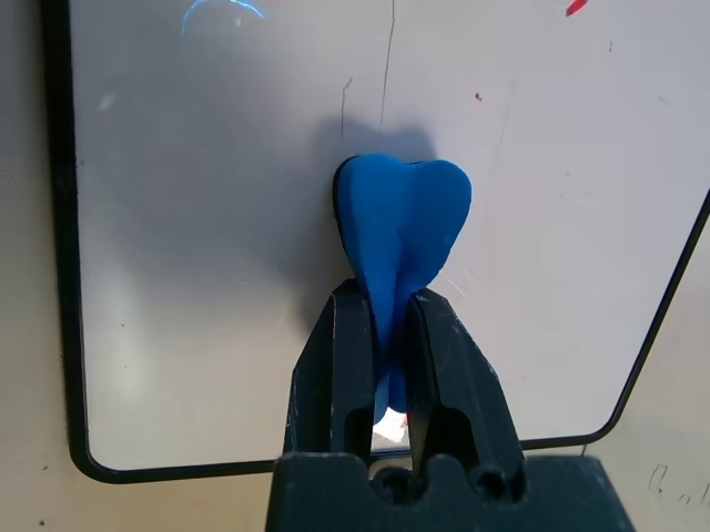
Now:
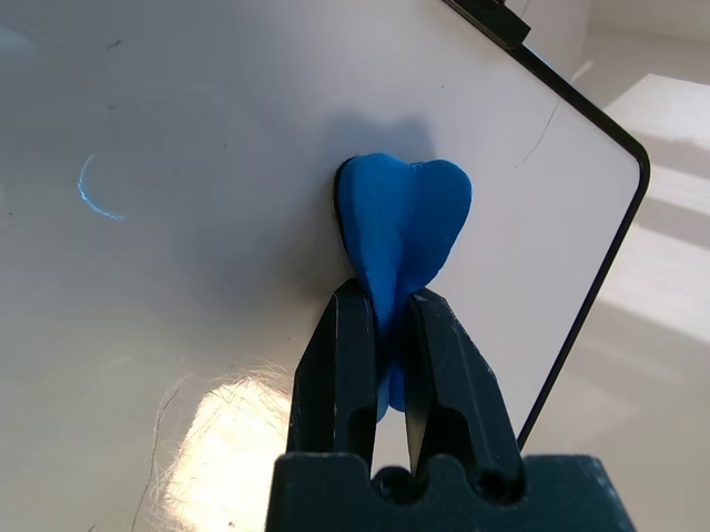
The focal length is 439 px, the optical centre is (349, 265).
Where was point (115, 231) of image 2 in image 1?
out of view
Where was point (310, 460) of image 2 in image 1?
on the gripper
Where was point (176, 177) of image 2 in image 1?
out of view
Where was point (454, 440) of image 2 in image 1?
on the gripper
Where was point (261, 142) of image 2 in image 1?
out of view
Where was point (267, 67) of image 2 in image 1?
out of view
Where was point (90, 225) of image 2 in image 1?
out of view
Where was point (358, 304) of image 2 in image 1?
on the gripper
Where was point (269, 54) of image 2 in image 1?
out of view
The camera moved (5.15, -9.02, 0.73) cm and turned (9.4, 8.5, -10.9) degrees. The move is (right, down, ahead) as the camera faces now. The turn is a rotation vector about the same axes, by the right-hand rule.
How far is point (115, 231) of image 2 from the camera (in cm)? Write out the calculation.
In image 1: out of view, so can't triangulate
Depth by eye ≈ 10.7 cm
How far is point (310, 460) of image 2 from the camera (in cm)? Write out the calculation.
In image 1: it moves with the camera, so can't triangulate
Depth by eye ≈ 6.4 cm
